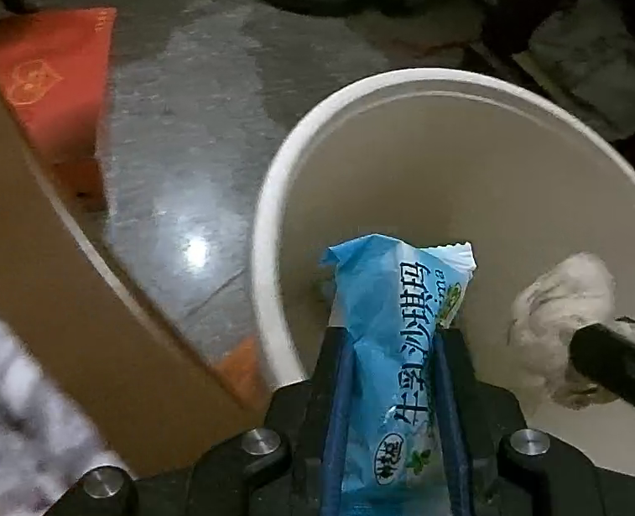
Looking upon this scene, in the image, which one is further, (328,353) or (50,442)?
(50,442)

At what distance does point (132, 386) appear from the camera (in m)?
0.168

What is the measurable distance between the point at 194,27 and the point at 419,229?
2.347 feet

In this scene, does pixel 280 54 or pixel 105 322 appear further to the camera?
pixel 280 54

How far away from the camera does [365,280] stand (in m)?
0.124

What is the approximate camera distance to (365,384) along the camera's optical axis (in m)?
0.113

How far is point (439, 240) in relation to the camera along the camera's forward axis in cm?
41.5

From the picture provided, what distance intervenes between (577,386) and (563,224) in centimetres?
20.1

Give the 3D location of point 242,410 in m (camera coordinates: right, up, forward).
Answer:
(-0.027, -0.053, 0.174)

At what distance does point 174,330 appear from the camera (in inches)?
7.32

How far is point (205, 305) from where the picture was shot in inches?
26.65

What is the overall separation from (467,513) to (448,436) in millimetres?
20

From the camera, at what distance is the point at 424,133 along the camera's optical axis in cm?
30.7

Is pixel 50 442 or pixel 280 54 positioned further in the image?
pixel 280 54

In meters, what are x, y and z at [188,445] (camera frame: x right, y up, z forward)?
(-0.044, -0.062, 0.162)

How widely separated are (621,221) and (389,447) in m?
0.274

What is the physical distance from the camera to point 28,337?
0.164 m

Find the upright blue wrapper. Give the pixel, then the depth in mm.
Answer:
[399,346], 114 mm
